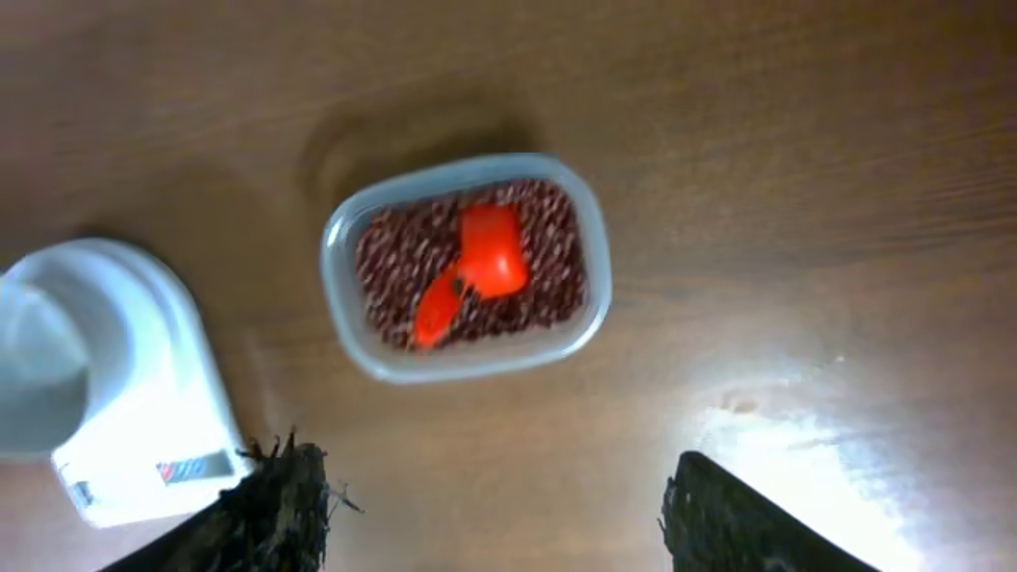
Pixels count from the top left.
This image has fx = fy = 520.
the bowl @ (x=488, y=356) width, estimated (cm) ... 16.4
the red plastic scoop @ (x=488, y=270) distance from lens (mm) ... 298
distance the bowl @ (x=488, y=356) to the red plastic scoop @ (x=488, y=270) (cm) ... 5.1
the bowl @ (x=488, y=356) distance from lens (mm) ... 304
